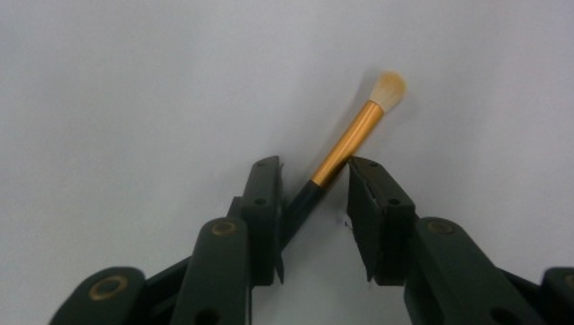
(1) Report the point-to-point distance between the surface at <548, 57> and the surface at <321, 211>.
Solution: 0.108 meters
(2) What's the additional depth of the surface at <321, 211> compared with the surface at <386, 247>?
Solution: 0.041 meters
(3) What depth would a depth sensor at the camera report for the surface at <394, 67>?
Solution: 0.112 meters
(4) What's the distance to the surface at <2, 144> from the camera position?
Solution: 0.109 meters
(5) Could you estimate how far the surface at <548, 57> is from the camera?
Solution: 0.114 meters
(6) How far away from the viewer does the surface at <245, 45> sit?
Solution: 0.111 meters
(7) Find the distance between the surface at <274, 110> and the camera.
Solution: 0.111 meters
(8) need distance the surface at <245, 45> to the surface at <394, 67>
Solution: 0.057 meters
